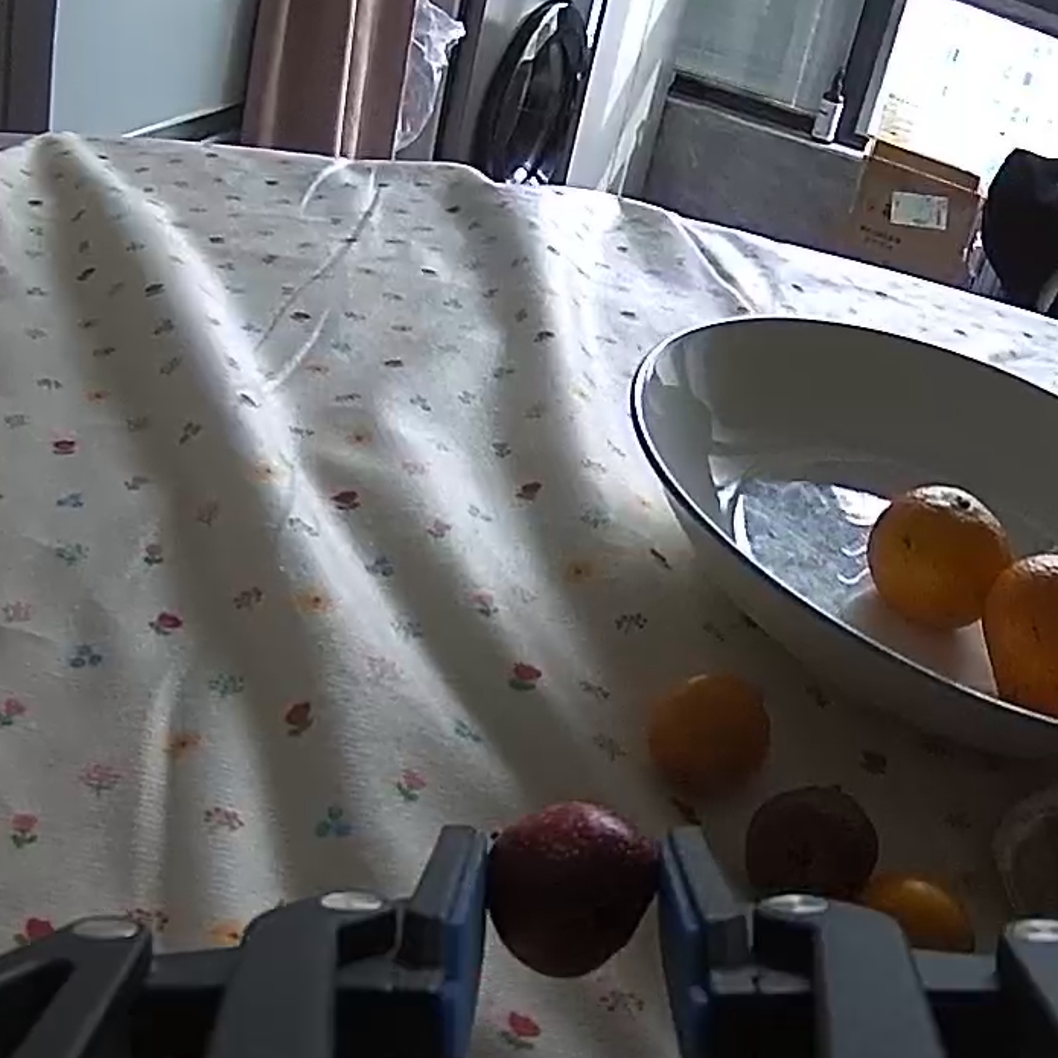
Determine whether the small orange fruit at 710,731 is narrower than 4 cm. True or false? true
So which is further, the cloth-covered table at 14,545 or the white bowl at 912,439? the white bowl
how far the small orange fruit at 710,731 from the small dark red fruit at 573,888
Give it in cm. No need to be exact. 10 cm
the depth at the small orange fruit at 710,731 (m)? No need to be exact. 0.23 m
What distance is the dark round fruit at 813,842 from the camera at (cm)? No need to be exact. 21 cm
